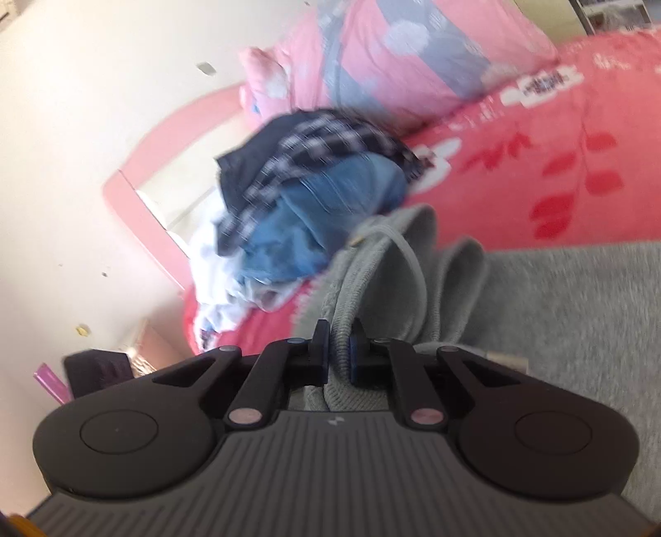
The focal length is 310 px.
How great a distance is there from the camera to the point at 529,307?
189 mm

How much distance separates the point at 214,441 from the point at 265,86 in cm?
99.9

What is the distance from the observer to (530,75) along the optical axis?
1.865 feet

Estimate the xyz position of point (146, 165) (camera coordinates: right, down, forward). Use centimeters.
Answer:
(-77.4, -40.6, 101.7)

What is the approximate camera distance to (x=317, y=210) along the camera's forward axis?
1.486 feet

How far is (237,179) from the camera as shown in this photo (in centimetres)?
59.3

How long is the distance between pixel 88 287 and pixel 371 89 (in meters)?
1.253

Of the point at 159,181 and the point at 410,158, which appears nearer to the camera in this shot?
the point at 410,158

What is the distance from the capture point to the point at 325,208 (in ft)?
1.497

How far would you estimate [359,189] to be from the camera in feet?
1.575

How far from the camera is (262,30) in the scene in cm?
125.1

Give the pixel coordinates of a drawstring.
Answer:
(407,256)

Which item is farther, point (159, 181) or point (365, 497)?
point (159, 181)

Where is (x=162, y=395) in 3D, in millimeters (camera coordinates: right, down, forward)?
(-43, 31, 61)

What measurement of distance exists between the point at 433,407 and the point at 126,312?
4.324ft

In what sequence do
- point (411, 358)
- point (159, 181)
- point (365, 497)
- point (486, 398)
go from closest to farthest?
point (365, 497) < point (486, 398) < point (411, 358) < point (159, 181)

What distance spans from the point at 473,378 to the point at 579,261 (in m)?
0.176

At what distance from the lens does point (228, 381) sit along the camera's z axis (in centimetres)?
7.8
